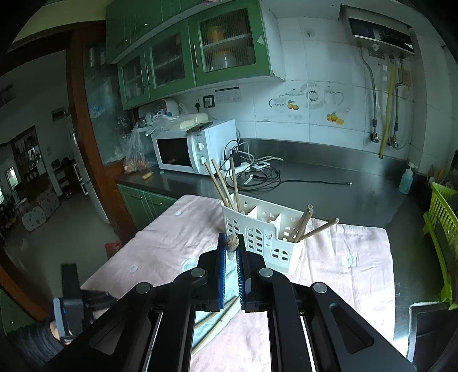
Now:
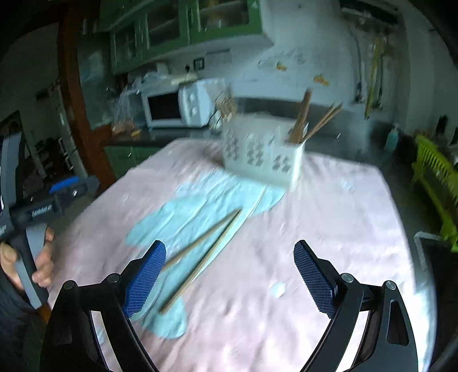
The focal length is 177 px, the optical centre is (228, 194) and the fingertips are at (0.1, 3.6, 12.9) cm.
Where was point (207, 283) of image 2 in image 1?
[203, 360]
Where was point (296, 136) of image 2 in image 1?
[295, 237]
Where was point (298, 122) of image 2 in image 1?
[298, 228]
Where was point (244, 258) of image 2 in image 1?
[235, 342]
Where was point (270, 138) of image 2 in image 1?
[270, 234]
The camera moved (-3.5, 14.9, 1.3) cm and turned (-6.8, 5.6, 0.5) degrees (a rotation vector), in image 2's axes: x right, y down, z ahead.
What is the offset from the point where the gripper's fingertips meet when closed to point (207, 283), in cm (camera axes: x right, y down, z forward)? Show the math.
In image 1: (203, 360)
Lens distortion: too large to triangulate
Depth ≈ 23.2 cm
Right of the camera ≈ -3.1 cm
Down from the camera ≈ 12.9 cm
From the fingertips = (right, down, depth) - fingertips = (-3.1, 12.9, 23.2) - (0.1, 3.6, 12.9) = (-3.2, 9.3, 10.3) cm
Would the fingertips close on that exact spot? no
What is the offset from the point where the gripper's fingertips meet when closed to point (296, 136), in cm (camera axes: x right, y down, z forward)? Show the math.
In image 1: (295, 237)
Lens distortion: too large to triangulate
Depth ≈ 30.4 cm
Right of the camera ≈ 13.0 cm
Down from the camera ≈ -11.1 cm
From the fingertips = (right, down, depth) - fingertips = (13.0, -11.1, 30.4) - (0.1, 3.6, 12.9) = (12.9, -14.7, 17.5) cm
Would the fingertips close on that exact spot? no
